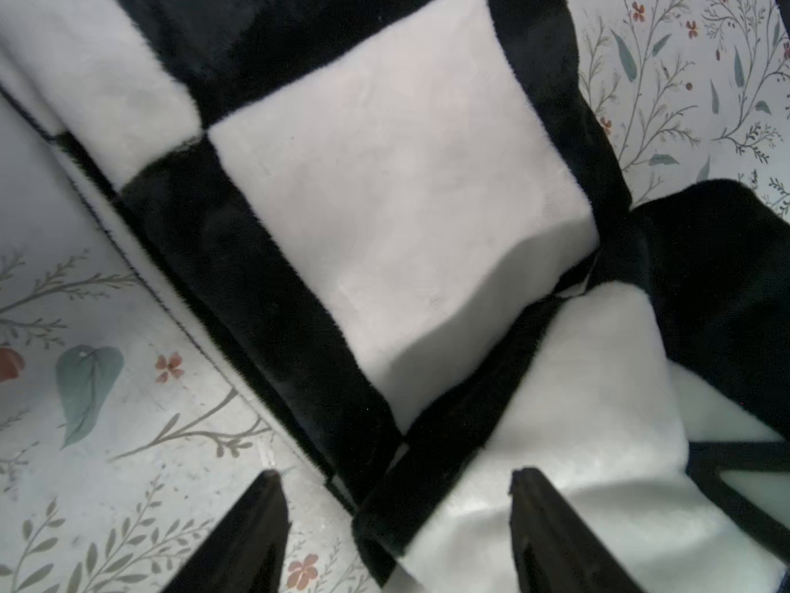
tool tip to the pillowcase at <392, 193> along axis: 4.4 inches
required vertical gripper shift to the pillowcase at <392, 193>, wrist frame: Up 1.4 inches
